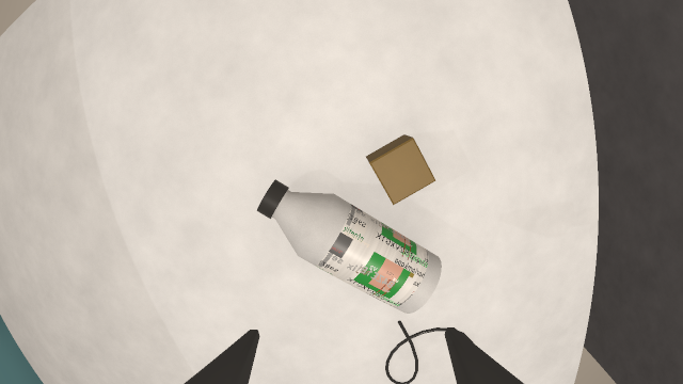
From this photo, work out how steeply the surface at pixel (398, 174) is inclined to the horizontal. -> About 0 deg.
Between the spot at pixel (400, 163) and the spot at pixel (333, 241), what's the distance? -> About 8 centimetres.
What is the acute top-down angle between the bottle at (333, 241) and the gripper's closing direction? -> About 33 deg.
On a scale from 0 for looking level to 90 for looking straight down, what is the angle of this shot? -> About 76 deg.
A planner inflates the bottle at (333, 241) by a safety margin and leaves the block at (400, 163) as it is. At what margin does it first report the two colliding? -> About 2 centimetres.
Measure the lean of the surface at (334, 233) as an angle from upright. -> About 68 deg.
